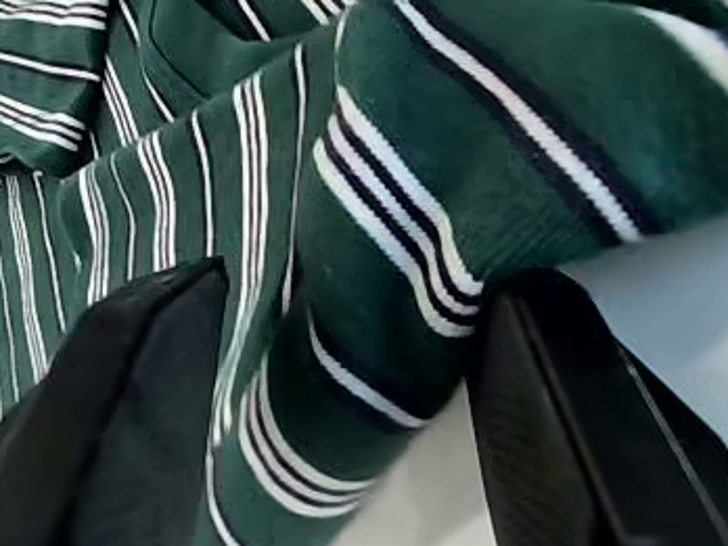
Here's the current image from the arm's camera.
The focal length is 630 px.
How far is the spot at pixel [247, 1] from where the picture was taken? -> Close to 15.3 cm.
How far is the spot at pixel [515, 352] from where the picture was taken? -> Close to 7.1 cm.
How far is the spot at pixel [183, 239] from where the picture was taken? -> Close to 14.5 cm.
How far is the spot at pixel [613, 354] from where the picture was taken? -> Close to 6.9 cm.
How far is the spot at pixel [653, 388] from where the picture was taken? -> Close to 6.8 cm.
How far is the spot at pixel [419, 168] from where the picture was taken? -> Close to 8.2 cm.
